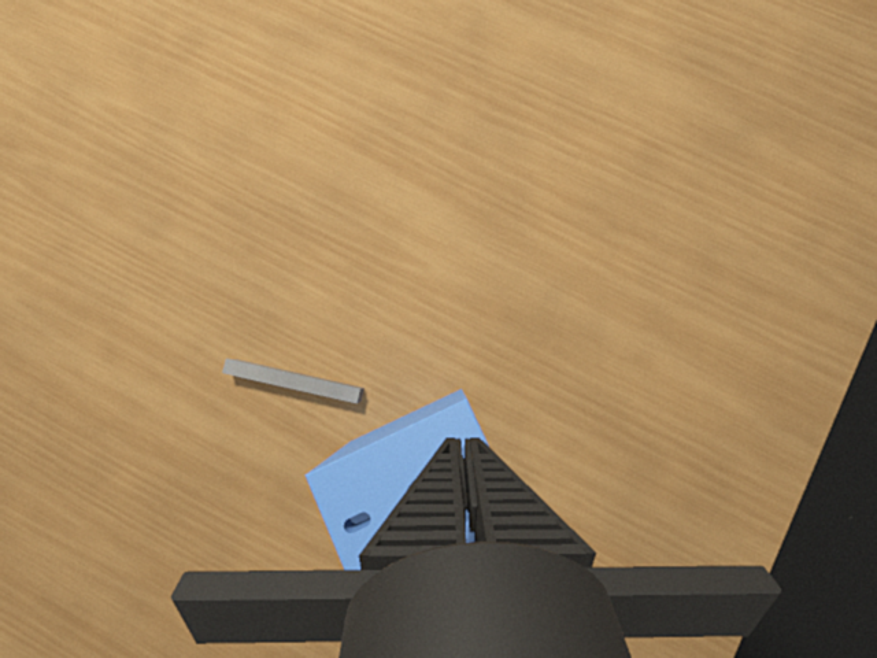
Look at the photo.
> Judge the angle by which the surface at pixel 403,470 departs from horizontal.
0°
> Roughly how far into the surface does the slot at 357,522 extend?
0.4 in
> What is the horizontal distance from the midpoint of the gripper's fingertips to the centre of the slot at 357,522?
2.1 in
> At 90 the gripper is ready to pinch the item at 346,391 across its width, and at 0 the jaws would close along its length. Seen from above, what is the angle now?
12°
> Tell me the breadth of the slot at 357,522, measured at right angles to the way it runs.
0.2 in
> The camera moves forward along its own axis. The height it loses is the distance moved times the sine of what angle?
84°
